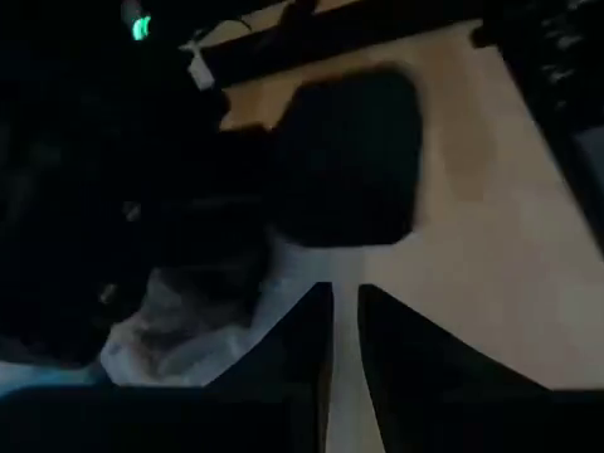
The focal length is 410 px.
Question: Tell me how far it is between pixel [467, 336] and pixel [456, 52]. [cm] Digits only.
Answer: 30.5

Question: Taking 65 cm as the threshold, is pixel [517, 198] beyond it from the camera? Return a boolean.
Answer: false

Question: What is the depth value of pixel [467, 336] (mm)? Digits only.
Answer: 243

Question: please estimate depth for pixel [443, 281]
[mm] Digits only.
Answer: 270

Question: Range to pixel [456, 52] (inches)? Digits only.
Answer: 16.3

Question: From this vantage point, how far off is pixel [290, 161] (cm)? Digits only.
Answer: 10.6

